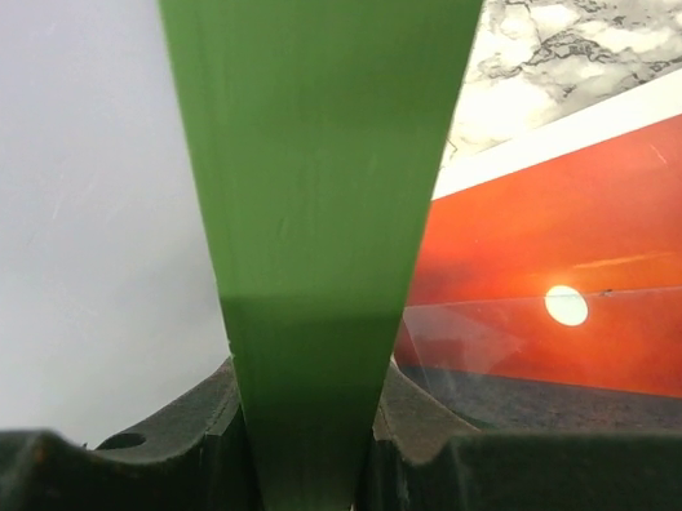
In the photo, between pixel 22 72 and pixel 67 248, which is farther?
pixel 67 248

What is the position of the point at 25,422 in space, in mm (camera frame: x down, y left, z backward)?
(222, 419, -653)

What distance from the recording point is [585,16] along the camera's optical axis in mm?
228

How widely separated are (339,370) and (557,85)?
0.228 m

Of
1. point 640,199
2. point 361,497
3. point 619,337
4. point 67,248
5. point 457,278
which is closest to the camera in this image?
point 361,497

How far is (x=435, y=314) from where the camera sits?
1.271 ft

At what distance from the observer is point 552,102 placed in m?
0.255

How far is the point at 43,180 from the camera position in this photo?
596mm

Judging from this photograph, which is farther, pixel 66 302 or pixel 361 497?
pixel 66 302

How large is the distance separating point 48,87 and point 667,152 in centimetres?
61.2

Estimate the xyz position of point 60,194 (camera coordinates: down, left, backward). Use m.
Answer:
(-0.074, 0.341, -0.609)

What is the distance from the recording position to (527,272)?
300mm

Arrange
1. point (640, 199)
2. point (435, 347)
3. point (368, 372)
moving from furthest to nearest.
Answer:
point (435, 347) → point (640, 199) → point (368, 372)

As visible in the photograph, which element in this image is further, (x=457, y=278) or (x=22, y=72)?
(x=22, y=72)

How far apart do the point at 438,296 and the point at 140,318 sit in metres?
0.487

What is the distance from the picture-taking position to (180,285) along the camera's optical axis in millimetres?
725

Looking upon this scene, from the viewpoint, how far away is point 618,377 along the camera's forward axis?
0.271 metres

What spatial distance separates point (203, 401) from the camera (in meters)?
0.088

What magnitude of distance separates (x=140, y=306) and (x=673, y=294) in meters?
0.640

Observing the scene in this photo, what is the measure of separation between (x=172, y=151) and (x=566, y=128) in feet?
1.780

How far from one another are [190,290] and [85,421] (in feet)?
0.765

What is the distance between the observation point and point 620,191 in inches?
9.31

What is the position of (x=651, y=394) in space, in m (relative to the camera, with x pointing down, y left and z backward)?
(0.071, -0.159, -0.257)
